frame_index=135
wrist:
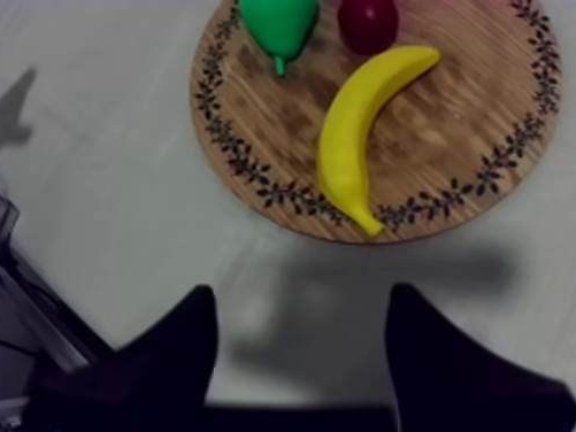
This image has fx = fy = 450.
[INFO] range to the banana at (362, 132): 11.7 inches
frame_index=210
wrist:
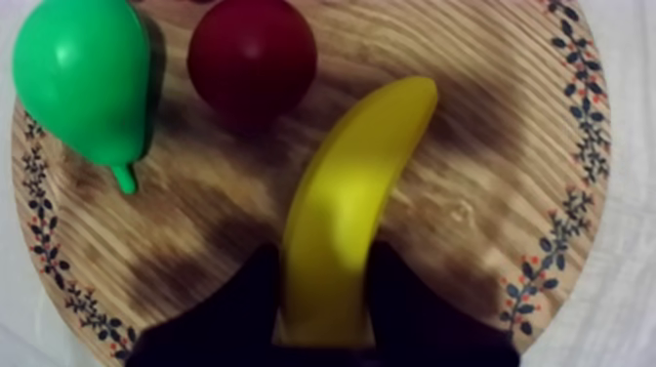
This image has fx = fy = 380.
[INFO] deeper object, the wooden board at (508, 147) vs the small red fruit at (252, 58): the wooden board
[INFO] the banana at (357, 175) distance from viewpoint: 4.8 inches
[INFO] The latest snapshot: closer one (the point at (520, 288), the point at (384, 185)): the point at (384, 185)
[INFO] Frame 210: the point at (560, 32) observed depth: 5.6 inches
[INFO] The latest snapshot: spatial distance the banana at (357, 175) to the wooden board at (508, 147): 2.9 inches
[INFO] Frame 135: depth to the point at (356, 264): 12.1 inches
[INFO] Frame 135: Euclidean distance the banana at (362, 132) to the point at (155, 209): 7.1 inches
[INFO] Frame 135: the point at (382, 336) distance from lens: 11.4 inches
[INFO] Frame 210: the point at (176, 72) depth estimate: 6.2 inches
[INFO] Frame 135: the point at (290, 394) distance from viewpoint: 11.8 inches
